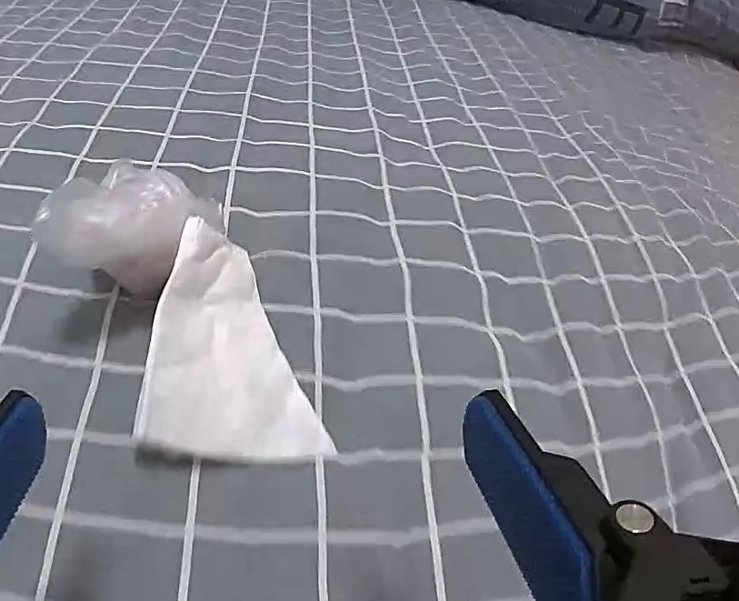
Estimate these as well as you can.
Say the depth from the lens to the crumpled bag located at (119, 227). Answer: Around 0.197 m.
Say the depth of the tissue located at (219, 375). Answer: Around 0.216 m.
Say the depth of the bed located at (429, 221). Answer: Around 0.344 m.
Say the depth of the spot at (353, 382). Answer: Around 0.251 m.
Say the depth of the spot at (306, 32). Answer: Around 0.533 m.
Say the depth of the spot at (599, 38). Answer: Around 0.823 m.
